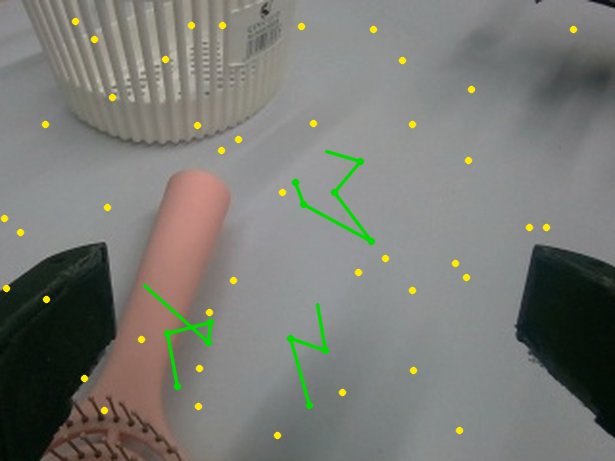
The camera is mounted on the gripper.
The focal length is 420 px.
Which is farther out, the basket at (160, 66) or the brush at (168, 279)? the basket
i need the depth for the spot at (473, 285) 21.1 centimetres
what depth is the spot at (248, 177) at 23.3 centimetres
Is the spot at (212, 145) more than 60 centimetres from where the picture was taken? no
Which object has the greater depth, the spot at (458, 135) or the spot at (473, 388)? the spot at (458, 135)
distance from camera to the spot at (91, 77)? 20.2 centimetres
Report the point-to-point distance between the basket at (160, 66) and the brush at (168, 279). 11.0 centimetres
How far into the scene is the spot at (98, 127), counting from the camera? 23.1 centimetres
